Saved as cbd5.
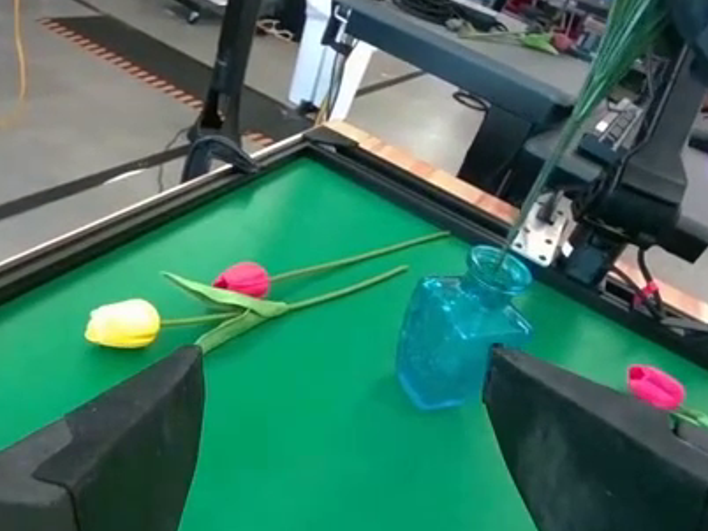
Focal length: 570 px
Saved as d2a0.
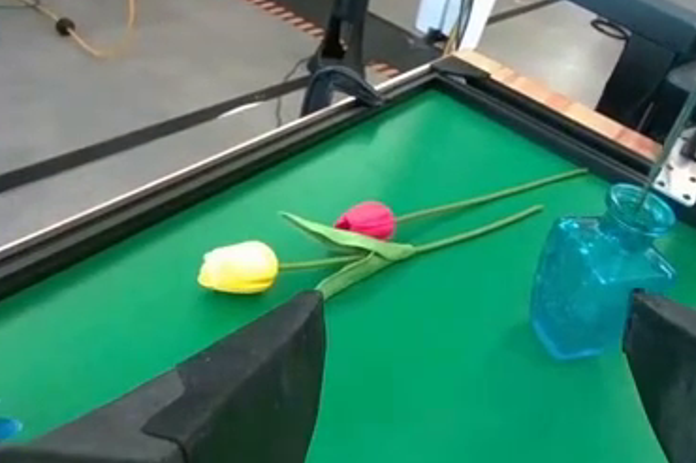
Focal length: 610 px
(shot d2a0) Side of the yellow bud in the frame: left.
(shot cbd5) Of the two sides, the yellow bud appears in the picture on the left.
